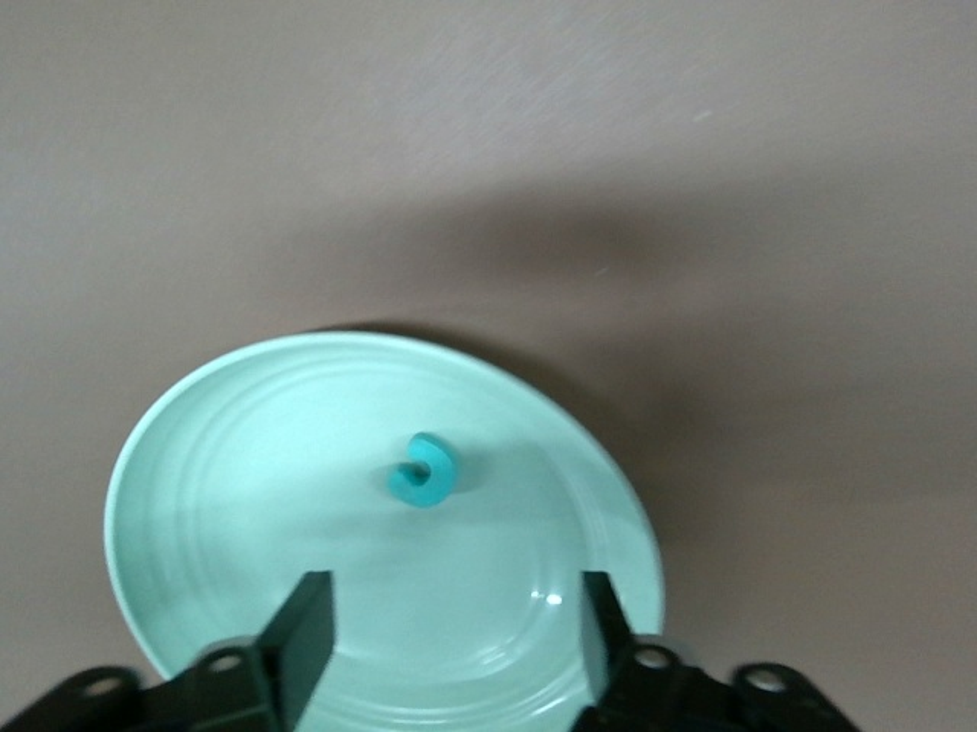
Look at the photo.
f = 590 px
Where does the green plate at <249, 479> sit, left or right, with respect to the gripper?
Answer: Pretty sure it's left.
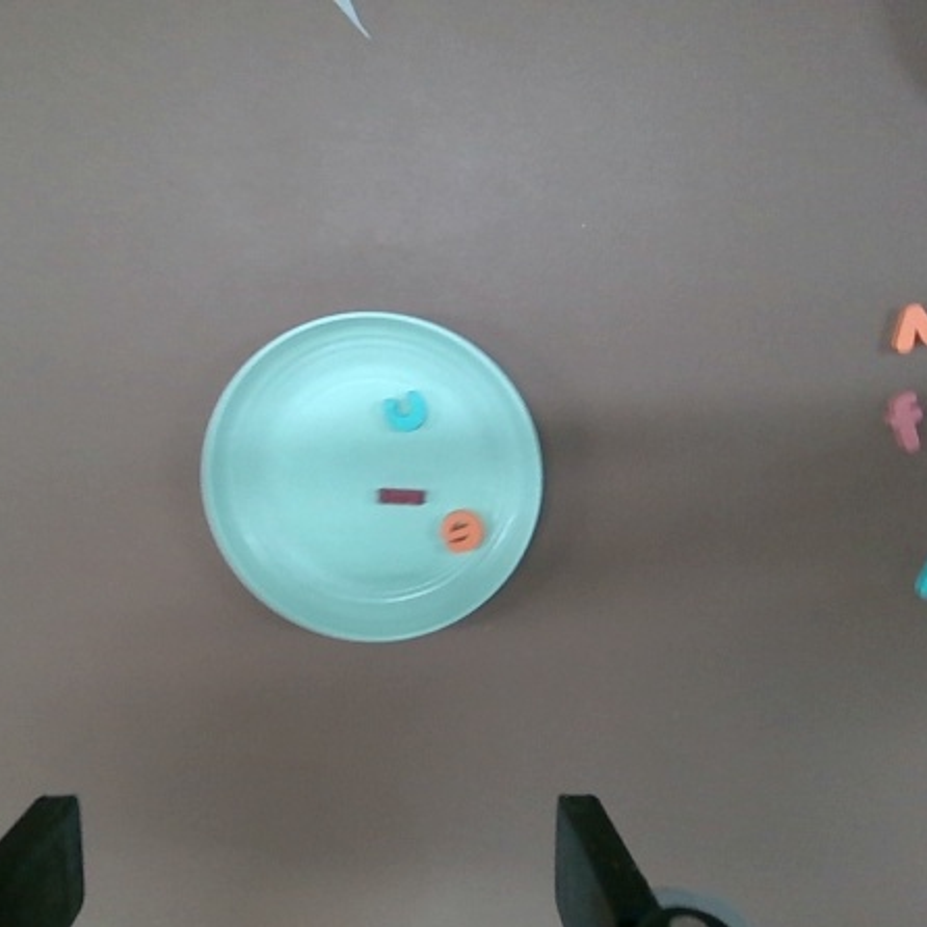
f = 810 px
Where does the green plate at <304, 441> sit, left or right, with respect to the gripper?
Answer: Pretty sure it's left.
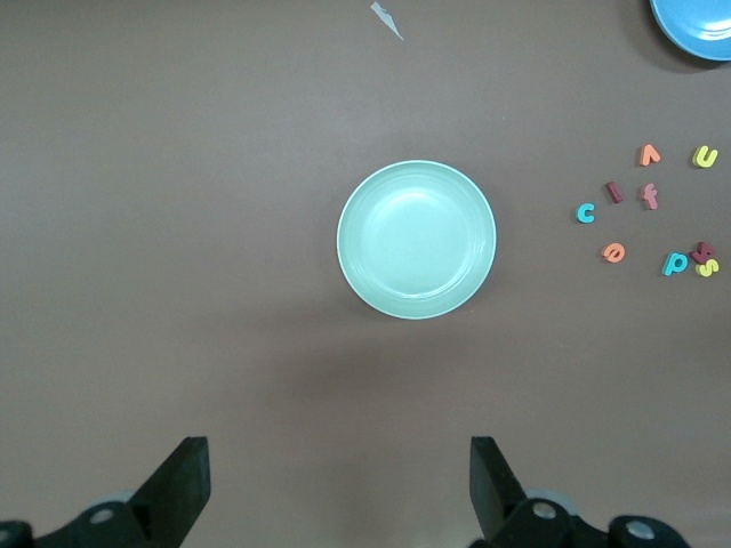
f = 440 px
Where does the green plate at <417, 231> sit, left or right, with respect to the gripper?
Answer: Pretty sure it's right.
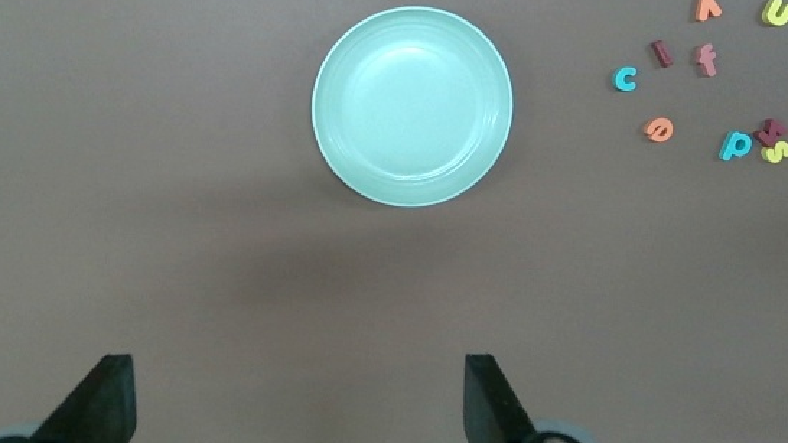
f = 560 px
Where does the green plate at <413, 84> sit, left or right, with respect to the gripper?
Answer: Pretty sure it's right.
